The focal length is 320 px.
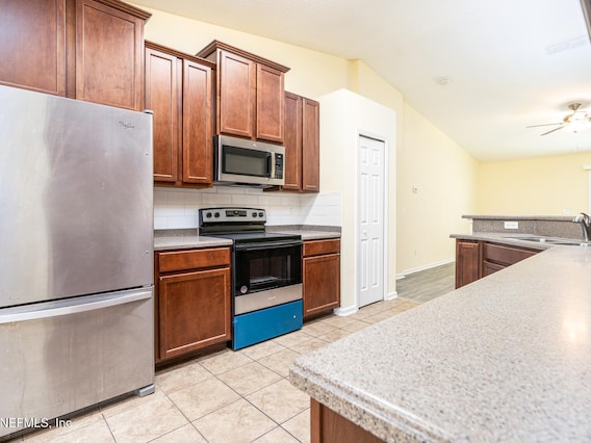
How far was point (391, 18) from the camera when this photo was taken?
3.42 m

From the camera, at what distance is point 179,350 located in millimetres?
2346

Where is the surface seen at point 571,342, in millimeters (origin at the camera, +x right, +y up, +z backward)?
(518, -227, -618)

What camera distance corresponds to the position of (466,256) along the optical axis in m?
3.06

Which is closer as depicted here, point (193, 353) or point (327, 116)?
point (193, 353)

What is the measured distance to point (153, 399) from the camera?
1.97m

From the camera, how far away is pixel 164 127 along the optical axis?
8.12ft

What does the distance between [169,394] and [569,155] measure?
9.78 m

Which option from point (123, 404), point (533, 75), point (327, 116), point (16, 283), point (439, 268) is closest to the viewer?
point (16, 283)

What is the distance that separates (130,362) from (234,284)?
0.92 meters

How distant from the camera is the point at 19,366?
158 cm

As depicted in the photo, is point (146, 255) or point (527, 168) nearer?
point (146, 255)

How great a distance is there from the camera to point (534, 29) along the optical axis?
3.53 meters

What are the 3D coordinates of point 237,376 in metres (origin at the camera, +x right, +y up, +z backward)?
(-0.40, -1.08, -2.26)

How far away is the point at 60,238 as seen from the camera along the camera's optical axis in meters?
1.68

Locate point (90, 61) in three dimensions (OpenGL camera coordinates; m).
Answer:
(-1.30, 1.01, -2.03)

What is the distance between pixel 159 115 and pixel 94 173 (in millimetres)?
856

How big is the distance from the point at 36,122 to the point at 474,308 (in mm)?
2061

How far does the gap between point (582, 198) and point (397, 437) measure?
387 inches

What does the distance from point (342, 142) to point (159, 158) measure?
199 cm

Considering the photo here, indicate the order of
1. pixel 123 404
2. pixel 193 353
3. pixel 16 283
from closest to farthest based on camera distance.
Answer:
pixel 16 283, pixel 123 404, pixel 193 353

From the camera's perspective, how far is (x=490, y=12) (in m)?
3.32

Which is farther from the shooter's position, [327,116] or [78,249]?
[327,116]
